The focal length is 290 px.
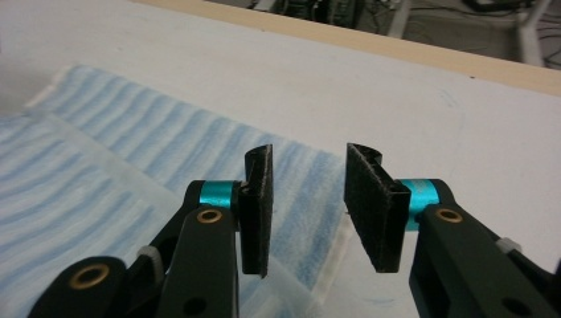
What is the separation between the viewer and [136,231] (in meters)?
0.159

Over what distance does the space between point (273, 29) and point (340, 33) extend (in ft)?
0.231

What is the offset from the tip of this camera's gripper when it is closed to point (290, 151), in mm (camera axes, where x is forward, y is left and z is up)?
(78, 2, 11)

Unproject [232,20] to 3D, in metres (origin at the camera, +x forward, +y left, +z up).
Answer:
(0.320, 0.053, 0.154)

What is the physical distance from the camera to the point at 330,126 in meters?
0.204

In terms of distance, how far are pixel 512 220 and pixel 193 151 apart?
0.627ft

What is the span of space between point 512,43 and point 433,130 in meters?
1.682

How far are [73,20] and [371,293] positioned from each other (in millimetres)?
423

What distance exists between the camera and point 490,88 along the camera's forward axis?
0.222 metres

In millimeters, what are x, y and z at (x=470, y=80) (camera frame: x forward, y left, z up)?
(230, -153, 63)

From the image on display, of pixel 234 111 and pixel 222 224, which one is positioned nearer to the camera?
pixel 222 224

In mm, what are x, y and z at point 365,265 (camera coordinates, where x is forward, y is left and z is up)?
(141, -42, -53)

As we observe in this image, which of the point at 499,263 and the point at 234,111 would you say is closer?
the point at 499,263

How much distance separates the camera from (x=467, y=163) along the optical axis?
177 millimetres

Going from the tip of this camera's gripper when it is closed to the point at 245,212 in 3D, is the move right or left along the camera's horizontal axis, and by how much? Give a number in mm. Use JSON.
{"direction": "left", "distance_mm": 18}

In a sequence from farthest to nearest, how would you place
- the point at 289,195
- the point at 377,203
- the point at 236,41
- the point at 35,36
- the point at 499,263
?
the point at 35,36 > the point at 236,41 > the point at 289,195 > the point at 377,203 > the point at 499,263

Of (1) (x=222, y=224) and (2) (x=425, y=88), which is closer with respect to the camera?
(1) (x=222, y=224)

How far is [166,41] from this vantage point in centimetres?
29.5

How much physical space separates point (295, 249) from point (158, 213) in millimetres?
82

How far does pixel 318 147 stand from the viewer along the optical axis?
19.2 cm

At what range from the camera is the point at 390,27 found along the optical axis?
4.852ft

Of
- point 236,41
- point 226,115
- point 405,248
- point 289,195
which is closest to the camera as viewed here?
point 405,248

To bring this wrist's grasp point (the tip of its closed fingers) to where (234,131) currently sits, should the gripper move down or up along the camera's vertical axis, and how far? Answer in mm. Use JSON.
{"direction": "up", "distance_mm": 26}

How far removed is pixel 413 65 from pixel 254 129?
5.93 inches

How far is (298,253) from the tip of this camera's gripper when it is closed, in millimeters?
54

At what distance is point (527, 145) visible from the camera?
0.184 meters

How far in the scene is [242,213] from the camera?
7.6 cm
